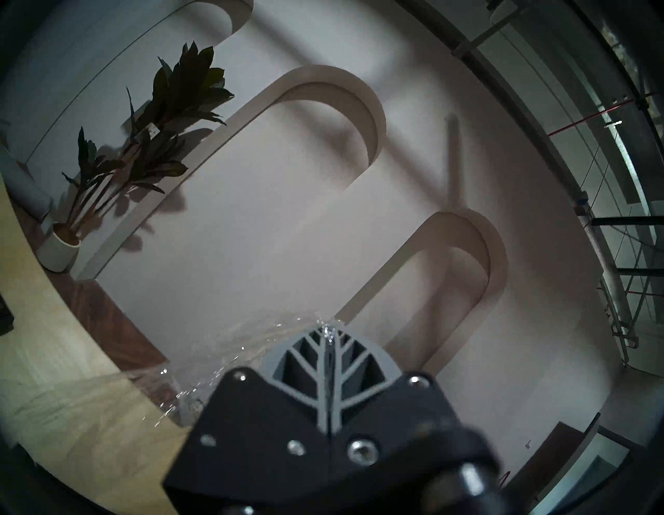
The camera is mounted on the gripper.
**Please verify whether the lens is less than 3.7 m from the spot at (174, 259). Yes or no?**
yes

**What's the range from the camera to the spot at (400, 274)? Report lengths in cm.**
185.0 cm from the camera.

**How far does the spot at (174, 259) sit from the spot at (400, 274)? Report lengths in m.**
Straight line: 1.577 m.

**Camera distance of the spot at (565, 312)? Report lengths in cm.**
Close to 186.1 cm.

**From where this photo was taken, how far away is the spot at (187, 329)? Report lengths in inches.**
It's roughly 62.8 in from the lens.

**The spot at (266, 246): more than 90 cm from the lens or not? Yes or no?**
yes

